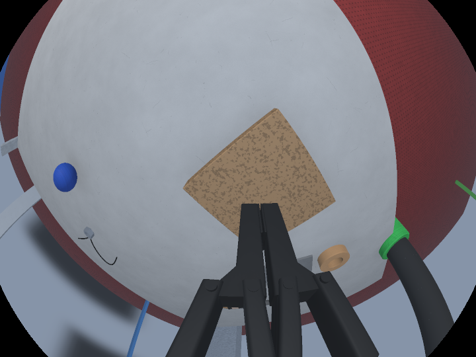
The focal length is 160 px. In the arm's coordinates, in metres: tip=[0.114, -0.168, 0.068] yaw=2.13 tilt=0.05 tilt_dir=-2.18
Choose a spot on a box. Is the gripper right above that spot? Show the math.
Box: pixel (262, 176)
Where the gripper would land: (254, 172)
Gap right in the picture: about 0.008 m
Gap up in the picture: about -0.004 m
Picture right, in the arm's axes = (cos(yaw), sin(yaw)) = (cos(2.13), sin(2.13)) = (-0.531, 0.848)
Picture up, in the arm's axes = (-sin(yaw), cos(yaw)) = (-0.848, -0.531)
Move = gap right * picture right + gap up * picture up = 0.008 * (-0.531, 0.848) + (-0.004) * (-0.848, -0.531) = (-0.001, 0.009) m
Target = tip + move = (0.114, -0.168) + (-0.001, 0.009) = (0.113, -0.159) m
Length of the move = sqrt((-0.001)^2 + 0.009^2) = 0.009 m
Lined up (within 0.02 m)? 0.009 < 0.02, so yes
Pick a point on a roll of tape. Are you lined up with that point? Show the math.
Roll of tape: pixel (331, 255)
Where the gripper would land: (254, 172)
Gap right in the picture: about 0.137 m
Gap up in the picture: about -0.153 m
Picture right, in the arm's axes = (cos(yaw), sin(yaw)) = (cos(2.13), sin(2.13)) = (-0.531, 0.848)
Picture up, in the arm's axes = (-sin(yaw), cos(yaw)) = (-0.848, -0.531)
Move = gap right * picture right + gap up * picture up = 0.137 * (-0.531, 0.848) + (-0.153) * (-0.848, -0.531) = (0.057, 0.197) m
Target = tip + move = (0.114, -0.168) + (0.057, 0.197) = (0.171, 0.029) m
Length of the move = sqrt(0.057^2 + 0.197^2) = 0.205 m
Lined up (within 0.02 m)? 0.205 >= 0.02, so no
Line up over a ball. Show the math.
Ball: pixel (65, 177)
Where the gripper would land: (254, 172)
Gap right in the picture: about -0.290 m
Gap up in the picture: about 0.004 m
Picture right, in the arm's axes = (cos(yaw), sin(yaw)) = (cos(2.13), sin(2.13)) = (-0.531, 0.848)
Picture up, in the arm's axes = (-sin(yaw), cos(yaw)) = (-0.848, -0.531)
Move = gap right * picture right + gap up * picture up = -0.290 * (-0.531, 0.848) + 0.004 * (-0.848, -0.531) = (0.151, -0.248) m
Target = tip + move = (0.114, -0.168) + (0.151, -0.248) = (0.265, -0.416) m
Length of the move = sqrt(0.151^2 + (-0.248)^2) = 0.290 m
Lined up before the move (within 0.02 m)? 0.290 >= 0.02, so no
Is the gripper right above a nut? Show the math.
Nut: pixel (89, 231)
Where the gripper would land: (254, 172)
Gap right in the picture: about -0.363 m
Gap up in the picture: about -0.149 m
Picture right, in the arm's axes = (cos(yaw), sin(yaw)) = (cos(2.13), sin(2.13)) = (-0.531, 0.848)
Picture up, in the arm's axes = (-sin(yaw), cos(yaw)) = (-0.848, -0.531)
Move = gap right * picture right + gap up * picture up = -0.363 * (-0.531, 0.848) + (-0.149) * (-0.848, -0.531) = (0.319, -0.229) m
Target = tip + move = (0.114, -0.168) + (0.319, -0.229) = (0.433, -0.397) m
Length of the move = sqrt(0.319^2 + (-0.229)^2) = 0.393 m
Lined up (within 0.02 m)? 0.393 >= 0.02, so no
